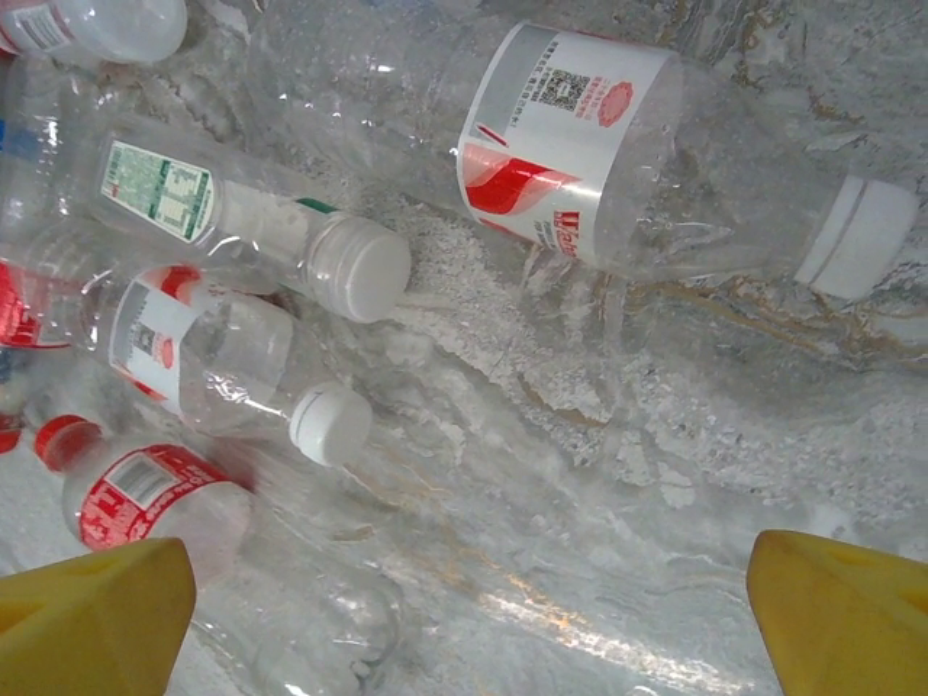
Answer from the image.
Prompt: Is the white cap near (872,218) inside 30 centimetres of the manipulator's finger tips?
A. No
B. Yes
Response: B. Yes

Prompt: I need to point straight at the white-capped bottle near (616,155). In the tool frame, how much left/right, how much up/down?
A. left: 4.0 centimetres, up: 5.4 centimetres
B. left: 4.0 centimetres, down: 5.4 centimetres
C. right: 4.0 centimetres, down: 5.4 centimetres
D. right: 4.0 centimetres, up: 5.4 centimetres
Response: D. right: 4.0 centimetres, up: 5.4 centimetres

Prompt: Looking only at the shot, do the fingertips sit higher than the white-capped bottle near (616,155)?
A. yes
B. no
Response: B. no

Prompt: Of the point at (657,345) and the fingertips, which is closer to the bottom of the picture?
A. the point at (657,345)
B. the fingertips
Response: B. the fingertips

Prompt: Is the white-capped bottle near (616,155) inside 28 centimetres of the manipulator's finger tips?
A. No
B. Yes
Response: B. Yes

